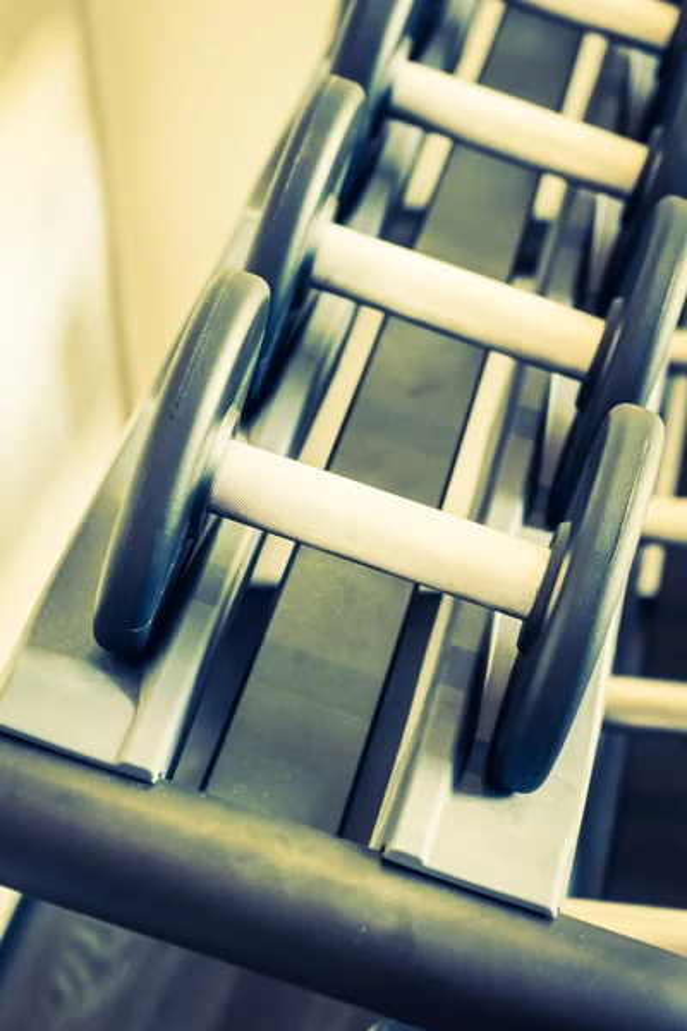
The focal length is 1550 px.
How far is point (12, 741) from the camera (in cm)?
65.3
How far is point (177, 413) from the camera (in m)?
0.635
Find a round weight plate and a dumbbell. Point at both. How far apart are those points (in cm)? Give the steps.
Round weight plate: at (576, 602), depth ≈ 62.2 cm
Dumbbell: at (373, 530), depth ≈ 68.0 cm
Offset across the image ≈ 8.5 cm
Depth offset = 68.0 - 62.2 = 5.8 cm
Distance = √(offset across the image² + depth offset²) = √(8.5² + 5.8²) = 10.3 cm
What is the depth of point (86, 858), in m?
0.626
